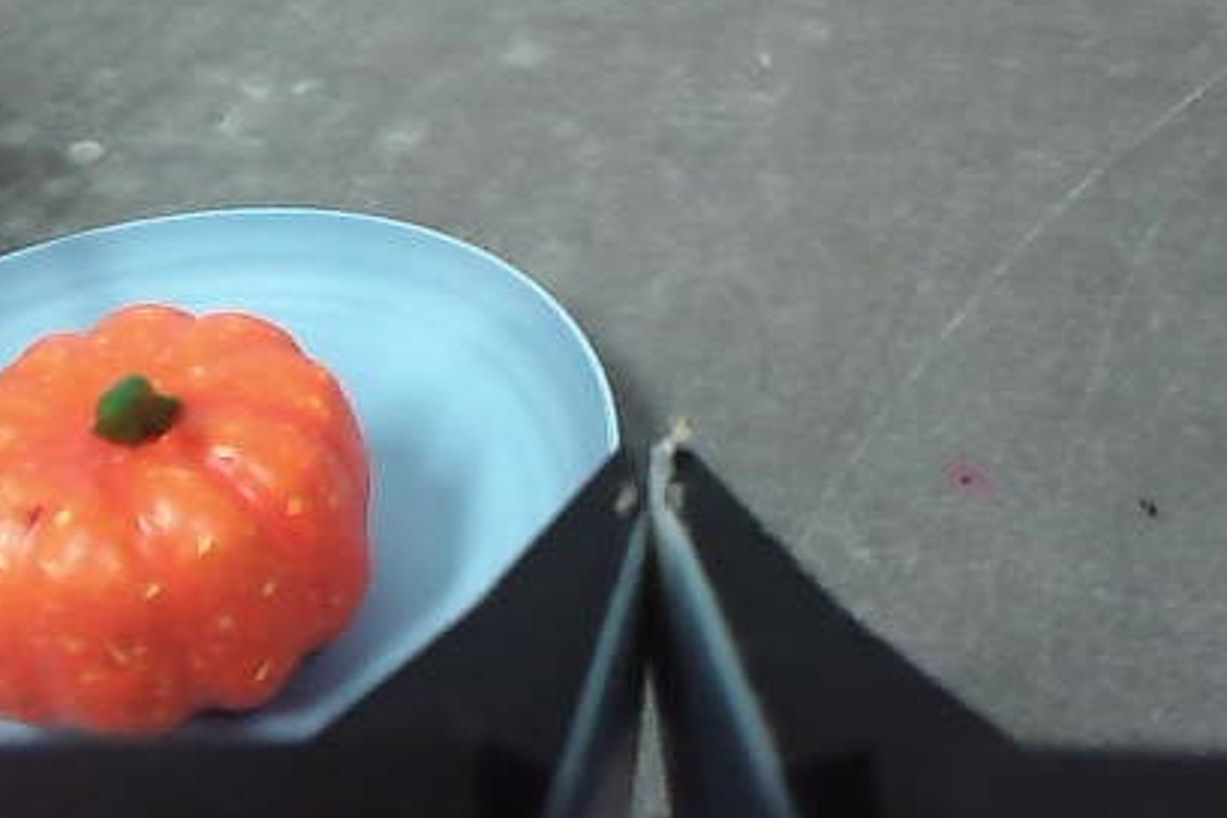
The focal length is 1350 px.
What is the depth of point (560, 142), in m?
0.420
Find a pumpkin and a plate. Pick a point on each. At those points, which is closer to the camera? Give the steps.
Pumpkin: pixel (136, 515), depth ≈ 22.0 cm
Plate: pixel (464, 347), depth ≈ 32.5 cm
Compare the depths: 22.0 < 32.5
Closer to the camera: pumpkin
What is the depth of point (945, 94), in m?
0.430
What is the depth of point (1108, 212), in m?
0.370
